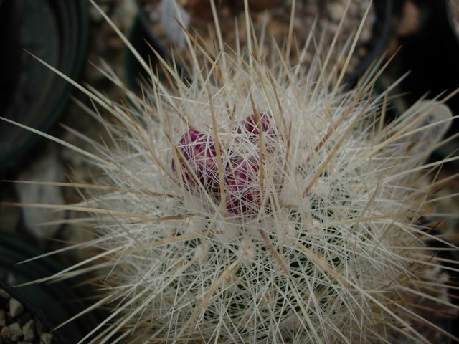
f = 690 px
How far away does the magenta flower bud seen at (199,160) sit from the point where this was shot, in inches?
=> Depth: 5.7 in.
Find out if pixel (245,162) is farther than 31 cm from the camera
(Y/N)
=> N
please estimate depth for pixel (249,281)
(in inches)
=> I'd say 5.8 in.
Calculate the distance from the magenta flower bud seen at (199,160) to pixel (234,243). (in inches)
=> 0.7 in
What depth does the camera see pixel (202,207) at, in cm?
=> Roughly 14.7 cm from the viewpoint.
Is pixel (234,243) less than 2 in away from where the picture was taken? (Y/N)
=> N
